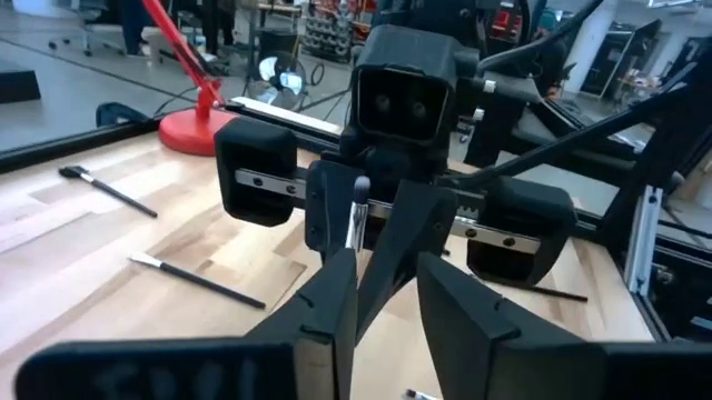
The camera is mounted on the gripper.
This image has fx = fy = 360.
| pixel (22, 38) distance from viewpoint | 360.3 cm |
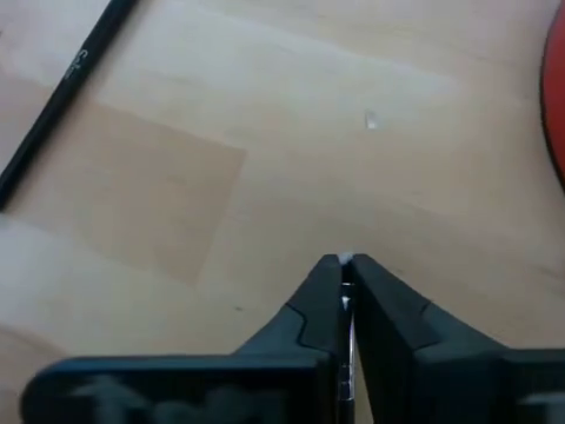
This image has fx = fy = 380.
| pixel (486, 172) distance from viewpoint | 10.2 cm |
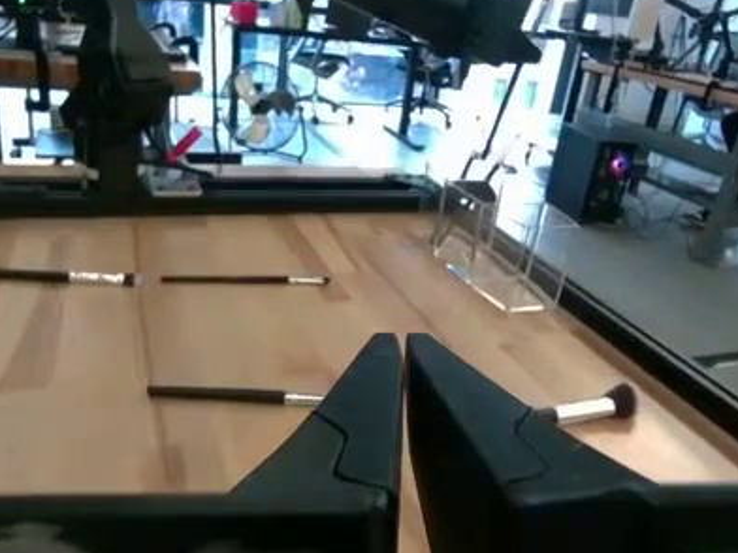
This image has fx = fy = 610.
| pixel (87, 89) distance from viewpoint | 56.0 cm |
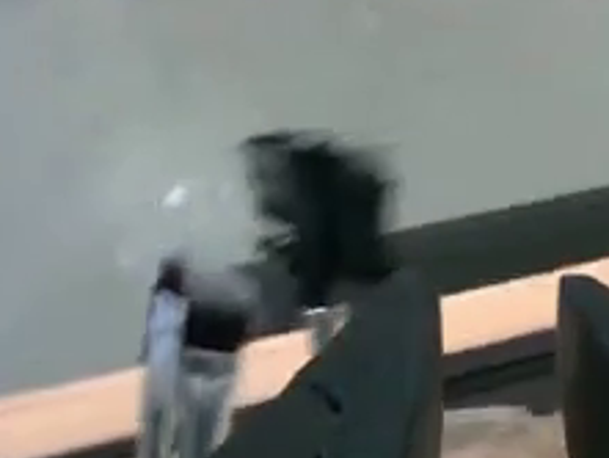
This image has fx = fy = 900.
| pixel (95, 97) distance from viewpoint | 128.5 cm |
